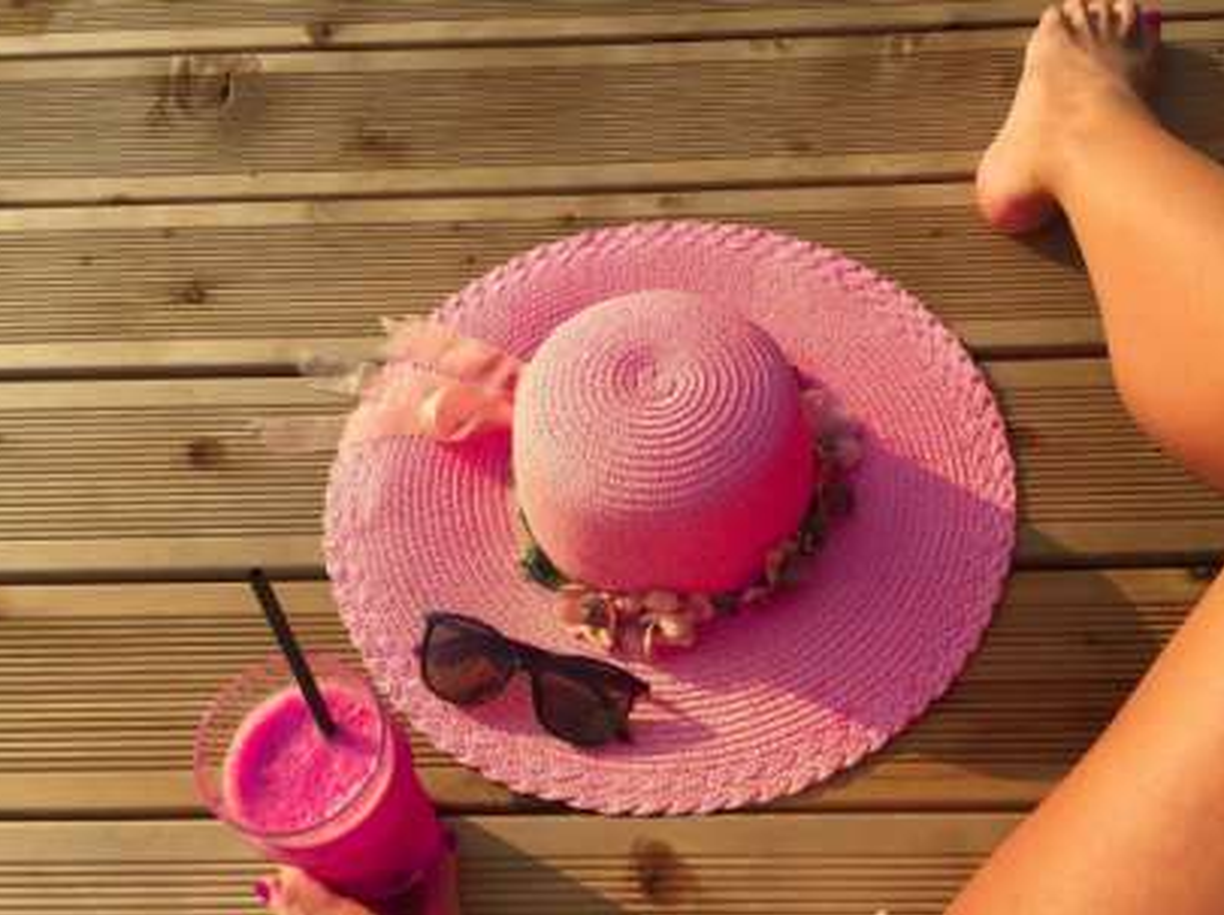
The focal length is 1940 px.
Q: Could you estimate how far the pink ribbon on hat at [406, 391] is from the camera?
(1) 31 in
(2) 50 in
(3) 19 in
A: (2)
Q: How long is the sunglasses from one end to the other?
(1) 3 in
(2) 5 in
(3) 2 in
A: (2)
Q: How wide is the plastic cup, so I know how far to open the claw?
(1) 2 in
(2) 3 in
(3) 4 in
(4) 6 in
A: (3)
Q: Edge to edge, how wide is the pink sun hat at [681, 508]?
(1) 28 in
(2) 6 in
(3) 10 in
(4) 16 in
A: (4)
